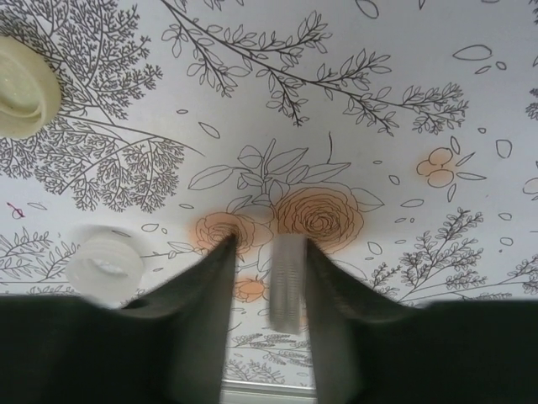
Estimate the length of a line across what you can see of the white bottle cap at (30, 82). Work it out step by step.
Actual size ≈ 2.7 cm
Edge pixels: (30, 49), (30, 135)
Apparent size = 135 - 49 = 86 px
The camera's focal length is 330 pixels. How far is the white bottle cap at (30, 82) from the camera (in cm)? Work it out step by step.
Distance from the camera = focal length · actual size / apparent size = 330 · 2.7 / 86 = 10.4 cm
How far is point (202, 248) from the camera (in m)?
0.155
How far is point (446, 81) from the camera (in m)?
0.105
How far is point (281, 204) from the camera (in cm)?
13.7
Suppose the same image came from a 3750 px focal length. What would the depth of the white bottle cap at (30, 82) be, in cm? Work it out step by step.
Distance from the camera = focal length · actual size / apparent size = 3750 · 2.7 / 86 = 117.7 cm
